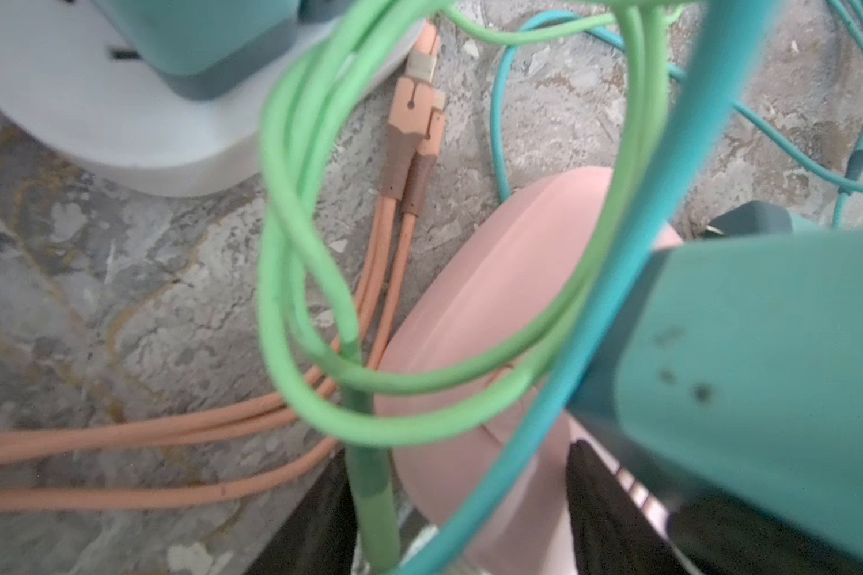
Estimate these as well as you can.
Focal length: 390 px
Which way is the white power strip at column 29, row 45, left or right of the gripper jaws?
left
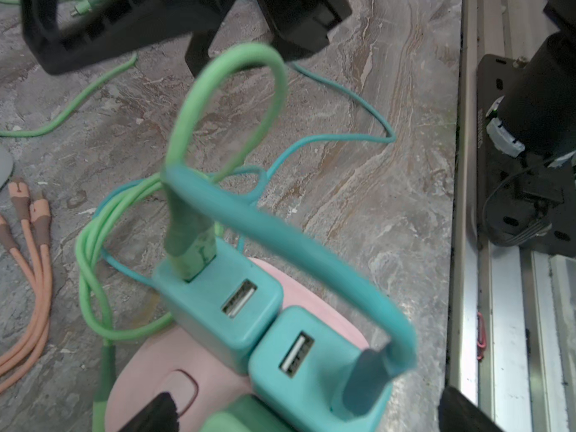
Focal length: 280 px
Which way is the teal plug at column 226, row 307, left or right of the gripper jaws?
left
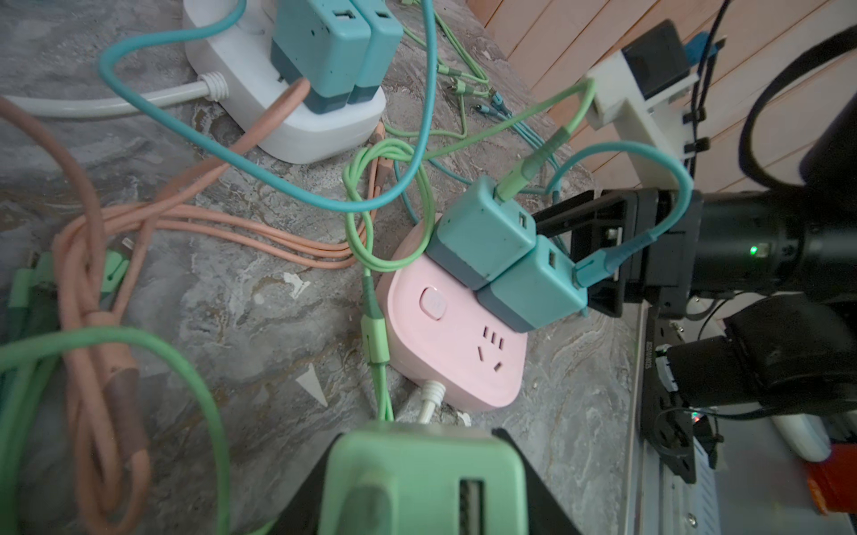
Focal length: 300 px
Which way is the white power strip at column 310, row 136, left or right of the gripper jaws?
left
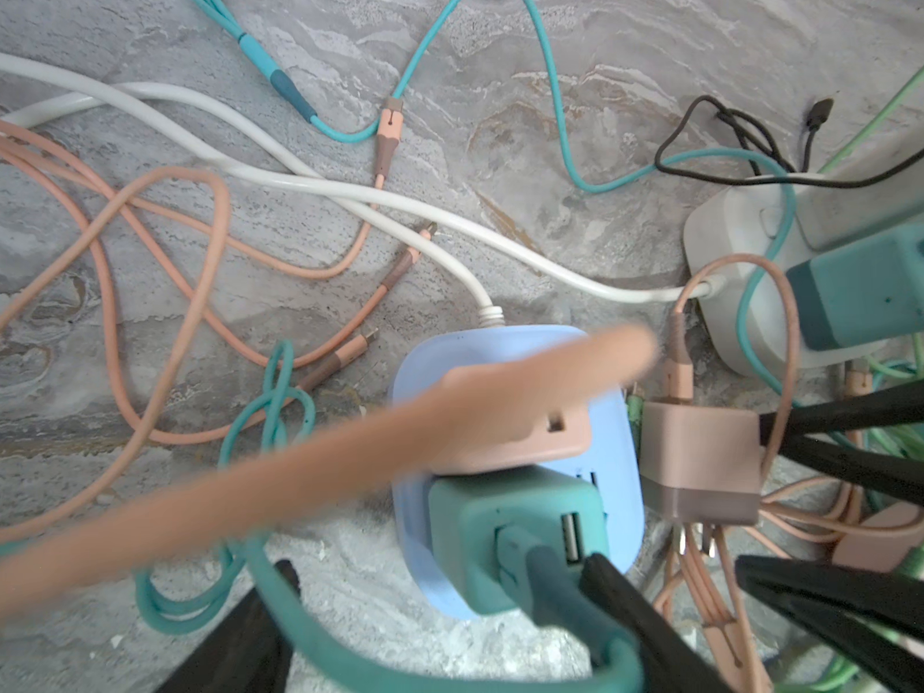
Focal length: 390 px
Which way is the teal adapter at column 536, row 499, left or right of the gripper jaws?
right
